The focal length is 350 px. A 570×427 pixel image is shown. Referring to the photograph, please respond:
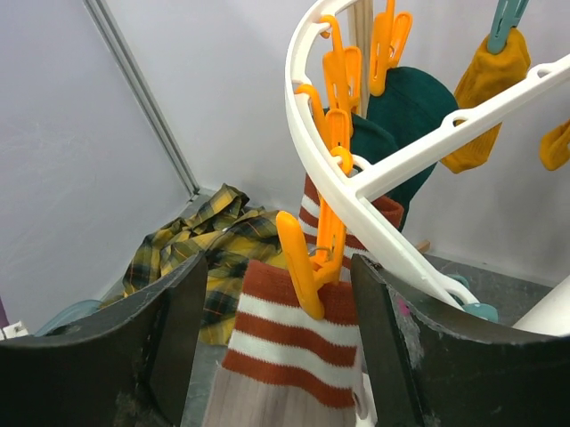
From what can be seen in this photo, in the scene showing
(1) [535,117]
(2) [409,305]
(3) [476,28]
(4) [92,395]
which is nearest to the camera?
(4) [92,395]

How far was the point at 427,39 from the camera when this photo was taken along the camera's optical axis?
463mm

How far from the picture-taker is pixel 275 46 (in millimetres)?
591

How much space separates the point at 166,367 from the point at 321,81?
0.58 meters

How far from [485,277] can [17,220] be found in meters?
0.93

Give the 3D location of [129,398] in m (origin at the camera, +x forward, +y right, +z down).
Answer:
(0.074, -0.033, 0.040)

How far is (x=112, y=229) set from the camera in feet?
2.89

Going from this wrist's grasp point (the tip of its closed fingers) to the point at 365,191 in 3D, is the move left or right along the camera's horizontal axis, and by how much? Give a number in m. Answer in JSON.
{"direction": "right", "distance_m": 0.032}

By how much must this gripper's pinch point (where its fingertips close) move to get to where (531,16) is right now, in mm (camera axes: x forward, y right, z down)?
(243, 284, -246)

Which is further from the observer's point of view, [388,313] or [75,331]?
[388,313]

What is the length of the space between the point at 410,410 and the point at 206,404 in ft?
2.00

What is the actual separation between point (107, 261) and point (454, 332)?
961 millimetres

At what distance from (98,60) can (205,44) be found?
271 millimetres

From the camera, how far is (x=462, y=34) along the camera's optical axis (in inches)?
17.24

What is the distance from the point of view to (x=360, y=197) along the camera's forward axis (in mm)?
123

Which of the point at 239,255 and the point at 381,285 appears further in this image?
the point at 239,255

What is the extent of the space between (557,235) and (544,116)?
8.58 inches

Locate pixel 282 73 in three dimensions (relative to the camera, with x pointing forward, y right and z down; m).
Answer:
(0.623, -0.001, -0.253)

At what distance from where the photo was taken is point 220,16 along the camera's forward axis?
0.60m

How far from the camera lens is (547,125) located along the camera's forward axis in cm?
45.9

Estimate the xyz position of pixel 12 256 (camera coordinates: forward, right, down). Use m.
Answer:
(0.704, -0.554, 0.087)

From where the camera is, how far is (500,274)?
0.65m

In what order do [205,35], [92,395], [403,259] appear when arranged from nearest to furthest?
1. [92,395]
2. [403,259]
3. [205,35]

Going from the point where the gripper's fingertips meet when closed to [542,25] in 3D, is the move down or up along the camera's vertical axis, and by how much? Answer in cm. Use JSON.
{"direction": "up", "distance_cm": 23.6}

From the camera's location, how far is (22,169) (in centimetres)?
68.3

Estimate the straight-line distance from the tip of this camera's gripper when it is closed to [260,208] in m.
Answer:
0.65

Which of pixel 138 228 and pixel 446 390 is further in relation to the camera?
pixel 138 228
